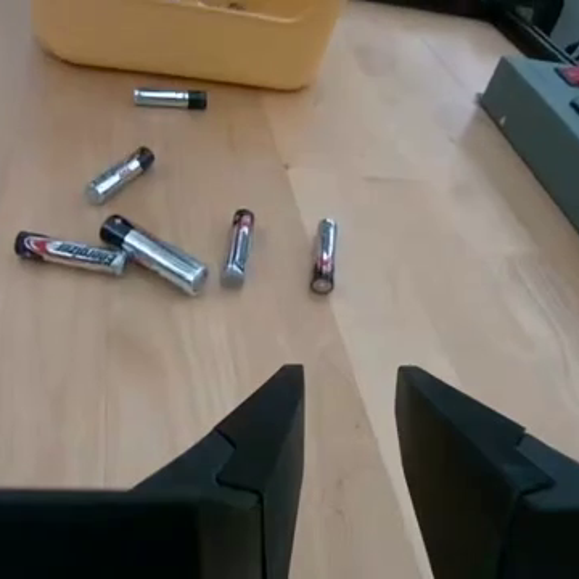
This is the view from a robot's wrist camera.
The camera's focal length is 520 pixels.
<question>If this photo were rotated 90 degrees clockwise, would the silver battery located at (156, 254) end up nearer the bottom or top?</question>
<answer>top</answer>
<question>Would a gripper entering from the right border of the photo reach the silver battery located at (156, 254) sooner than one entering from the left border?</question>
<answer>no</answer>
